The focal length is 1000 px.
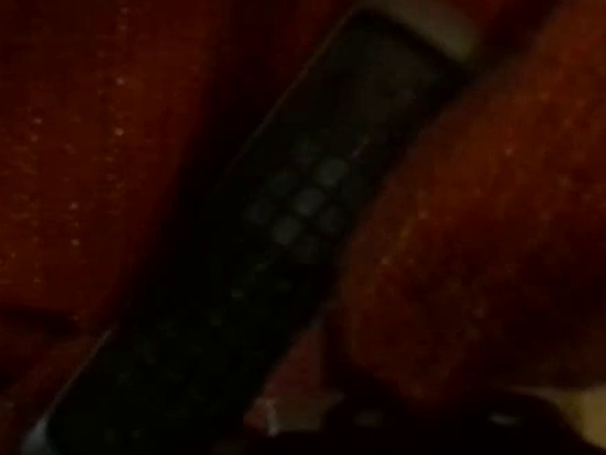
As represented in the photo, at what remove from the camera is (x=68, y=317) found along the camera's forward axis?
9.48 inches

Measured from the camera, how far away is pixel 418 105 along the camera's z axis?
0.232 m

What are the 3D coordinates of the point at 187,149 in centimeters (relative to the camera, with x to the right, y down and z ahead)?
(-2.8, -1.8, 23.6)

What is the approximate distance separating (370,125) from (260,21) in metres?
0.036

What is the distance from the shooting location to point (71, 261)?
0.749ft

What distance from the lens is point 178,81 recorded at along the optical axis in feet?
0.763

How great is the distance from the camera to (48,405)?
0.836 ft

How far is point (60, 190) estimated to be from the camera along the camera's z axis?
227mm

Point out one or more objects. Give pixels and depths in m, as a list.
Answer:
- dark remote control [254, 241]: 0.238 m
- towel [8, 104]: 0.228 m

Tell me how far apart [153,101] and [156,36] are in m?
0.015

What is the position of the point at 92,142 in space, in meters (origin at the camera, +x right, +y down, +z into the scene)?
(-0.049, -0.020, 0.230)

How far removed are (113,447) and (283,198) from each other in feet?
0.246

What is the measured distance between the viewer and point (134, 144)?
9.09 inches

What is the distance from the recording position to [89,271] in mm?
230

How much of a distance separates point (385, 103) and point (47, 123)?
7.8 cm
